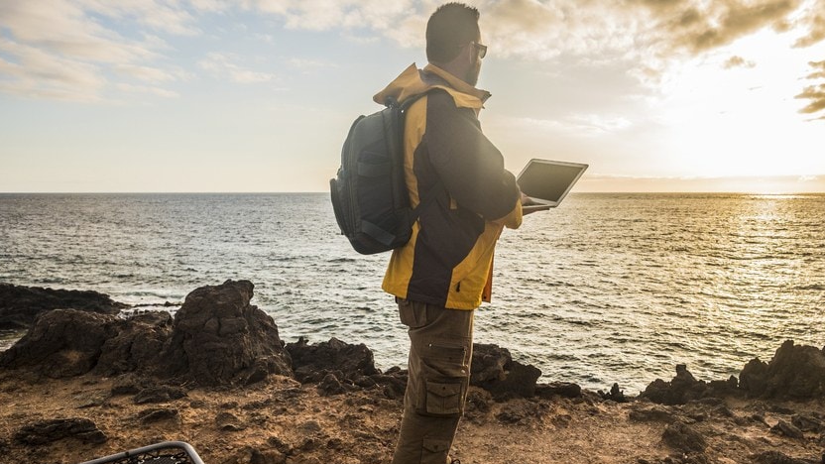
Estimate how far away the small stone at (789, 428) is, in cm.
511.7
